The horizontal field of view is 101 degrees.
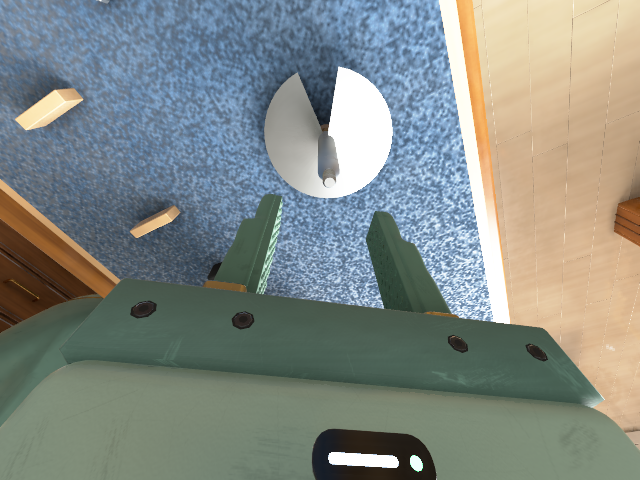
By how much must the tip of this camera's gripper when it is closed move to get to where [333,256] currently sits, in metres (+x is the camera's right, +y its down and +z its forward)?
(0.013, 0.032, 0.170)

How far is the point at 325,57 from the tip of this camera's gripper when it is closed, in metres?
0.146

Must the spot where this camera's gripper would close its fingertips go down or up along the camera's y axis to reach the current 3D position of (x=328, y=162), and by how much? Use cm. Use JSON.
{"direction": "up", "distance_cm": 3.5}

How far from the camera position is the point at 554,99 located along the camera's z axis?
41.93 inches

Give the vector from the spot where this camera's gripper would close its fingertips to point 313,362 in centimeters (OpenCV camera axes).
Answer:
(-0.5, 3.7, -9.9)

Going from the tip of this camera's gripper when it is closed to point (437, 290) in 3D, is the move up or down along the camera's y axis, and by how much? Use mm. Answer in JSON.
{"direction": "down", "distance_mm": 31}

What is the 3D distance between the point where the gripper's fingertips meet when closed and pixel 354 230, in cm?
15.3

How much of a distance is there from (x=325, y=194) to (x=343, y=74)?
0.100 metres

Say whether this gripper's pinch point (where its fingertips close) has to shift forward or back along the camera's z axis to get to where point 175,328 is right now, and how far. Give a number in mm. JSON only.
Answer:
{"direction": "back", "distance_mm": 98}

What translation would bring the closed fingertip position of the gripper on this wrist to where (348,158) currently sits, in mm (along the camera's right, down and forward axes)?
(21, -58, 78)

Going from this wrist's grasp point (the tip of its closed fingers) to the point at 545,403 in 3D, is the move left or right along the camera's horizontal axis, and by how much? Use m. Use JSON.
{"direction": "right", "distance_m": 0.043}

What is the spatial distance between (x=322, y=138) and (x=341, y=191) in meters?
0.058

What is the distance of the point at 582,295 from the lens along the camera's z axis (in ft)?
5.477

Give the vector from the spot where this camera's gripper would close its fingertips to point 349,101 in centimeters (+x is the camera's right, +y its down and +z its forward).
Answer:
(1.9, -9.2, 4.8)

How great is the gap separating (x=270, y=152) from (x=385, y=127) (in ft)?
0.332

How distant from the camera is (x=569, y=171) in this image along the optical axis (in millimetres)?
1228

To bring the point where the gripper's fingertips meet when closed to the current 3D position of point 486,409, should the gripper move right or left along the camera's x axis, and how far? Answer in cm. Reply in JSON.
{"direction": "right", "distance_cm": 2.8}

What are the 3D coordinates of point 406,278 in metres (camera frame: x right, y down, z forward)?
(0.033, 0.015, 0.103)

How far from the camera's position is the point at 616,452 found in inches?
1.89

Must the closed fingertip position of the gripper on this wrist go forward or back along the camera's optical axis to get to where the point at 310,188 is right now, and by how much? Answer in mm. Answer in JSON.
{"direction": "forward", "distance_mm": 101}
